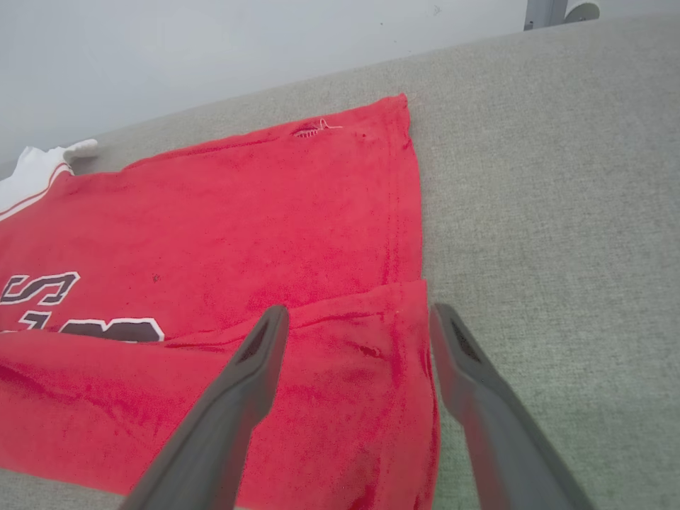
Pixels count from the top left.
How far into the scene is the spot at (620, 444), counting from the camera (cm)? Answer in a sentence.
The spot at (620, 444) appears at a camera distance of 13.2 centimetres.

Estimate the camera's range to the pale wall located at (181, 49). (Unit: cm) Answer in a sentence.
The depth of the pale wall located at (181, 49) is 46.0 centimetres.

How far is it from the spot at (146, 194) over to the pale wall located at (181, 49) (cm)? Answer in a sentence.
The 3D distance between the spot at (146, 194) and the pale wall located at (181, 49) comes to 29.7 centimetres.

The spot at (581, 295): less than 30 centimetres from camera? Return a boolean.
true

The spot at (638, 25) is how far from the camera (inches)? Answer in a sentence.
From where the picture was taken, the spot at (638, 25) is about 10.4 inches away.

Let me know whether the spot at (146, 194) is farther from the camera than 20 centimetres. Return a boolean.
true

